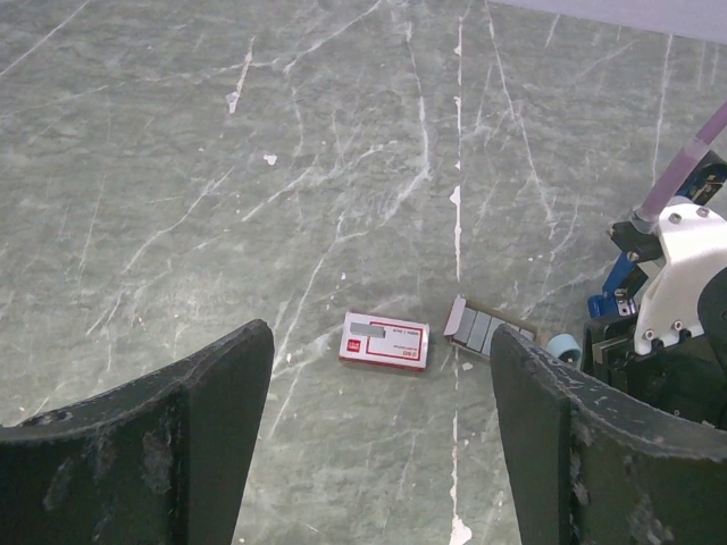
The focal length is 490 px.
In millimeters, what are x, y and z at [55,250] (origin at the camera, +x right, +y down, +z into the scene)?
(-251, -18, 417)

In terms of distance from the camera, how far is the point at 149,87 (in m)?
0.490

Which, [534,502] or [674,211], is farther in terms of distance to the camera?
[674,211]

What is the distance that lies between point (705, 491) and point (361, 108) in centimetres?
49.5

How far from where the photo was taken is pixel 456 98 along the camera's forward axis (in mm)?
518

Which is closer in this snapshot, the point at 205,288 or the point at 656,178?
the point at 205,288

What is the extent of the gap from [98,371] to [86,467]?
359mm

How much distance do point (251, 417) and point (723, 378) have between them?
216 millimetres

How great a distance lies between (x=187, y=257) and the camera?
42.3 cm

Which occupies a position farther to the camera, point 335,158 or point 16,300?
point 335,158

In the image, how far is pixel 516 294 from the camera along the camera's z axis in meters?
0.432

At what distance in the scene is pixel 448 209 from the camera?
0.461 m

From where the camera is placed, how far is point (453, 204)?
46.4 cm

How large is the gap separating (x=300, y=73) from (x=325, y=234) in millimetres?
189

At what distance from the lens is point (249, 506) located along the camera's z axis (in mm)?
351

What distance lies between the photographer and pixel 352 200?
45.8 centimetres

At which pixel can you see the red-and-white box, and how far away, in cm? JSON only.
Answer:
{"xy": [384, 341], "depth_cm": 39.0}

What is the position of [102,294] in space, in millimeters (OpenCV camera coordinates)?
(-207, 18, 405)
